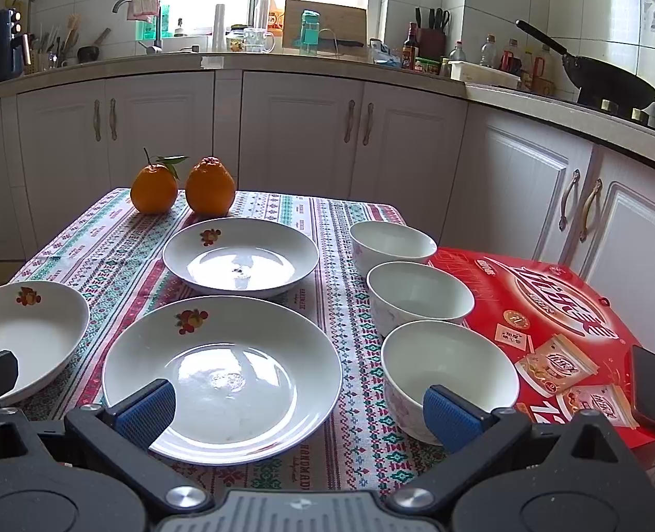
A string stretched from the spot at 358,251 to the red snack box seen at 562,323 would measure 315 millimeters.
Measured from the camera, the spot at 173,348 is 314 millimeters away.
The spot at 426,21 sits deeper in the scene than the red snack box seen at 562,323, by 967 millimeters.
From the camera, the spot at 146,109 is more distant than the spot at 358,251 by 631 millimeters.
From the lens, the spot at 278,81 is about 1114 millimeters away.
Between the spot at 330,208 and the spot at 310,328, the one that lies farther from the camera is the spot at 330,208.
